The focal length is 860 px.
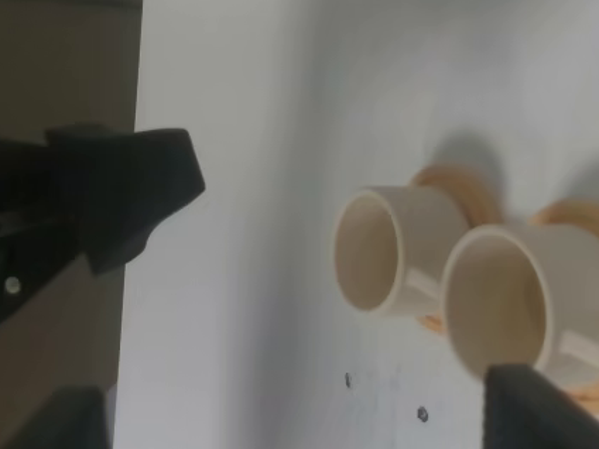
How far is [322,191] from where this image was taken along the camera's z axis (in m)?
0.480

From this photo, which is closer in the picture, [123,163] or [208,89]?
[123,163]

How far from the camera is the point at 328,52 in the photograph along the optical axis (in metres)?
0.473

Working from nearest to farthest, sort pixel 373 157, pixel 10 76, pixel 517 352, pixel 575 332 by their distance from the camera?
pixel 575 332
pixel 517 352
pixel 373 157
pixel 10 76

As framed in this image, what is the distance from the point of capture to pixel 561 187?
1.063ft

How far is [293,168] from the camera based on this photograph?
1.668 feet

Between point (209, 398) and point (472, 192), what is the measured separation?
32.2 centimetres

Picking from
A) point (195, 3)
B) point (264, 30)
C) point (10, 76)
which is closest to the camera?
point (264, 30)

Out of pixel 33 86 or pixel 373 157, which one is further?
pixel 33 86

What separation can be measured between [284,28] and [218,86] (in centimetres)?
10.4

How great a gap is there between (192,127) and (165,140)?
337 mm

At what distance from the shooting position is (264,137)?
21.32 inches

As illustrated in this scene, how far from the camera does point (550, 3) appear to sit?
32.9cm

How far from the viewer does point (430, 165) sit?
39.1 centimetres

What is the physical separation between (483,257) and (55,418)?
224 mm

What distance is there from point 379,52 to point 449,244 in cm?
13.0

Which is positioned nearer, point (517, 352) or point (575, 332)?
point (575, 332)

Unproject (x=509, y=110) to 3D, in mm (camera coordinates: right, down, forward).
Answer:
(84, -46, 349)

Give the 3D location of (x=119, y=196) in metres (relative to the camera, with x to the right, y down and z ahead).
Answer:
(-0.065, -0.010, 0.309)

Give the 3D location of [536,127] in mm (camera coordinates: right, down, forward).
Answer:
(91, -37, 336)

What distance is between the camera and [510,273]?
314mm

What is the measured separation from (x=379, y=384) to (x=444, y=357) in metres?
0.056

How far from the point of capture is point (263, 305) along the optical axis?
0.546m
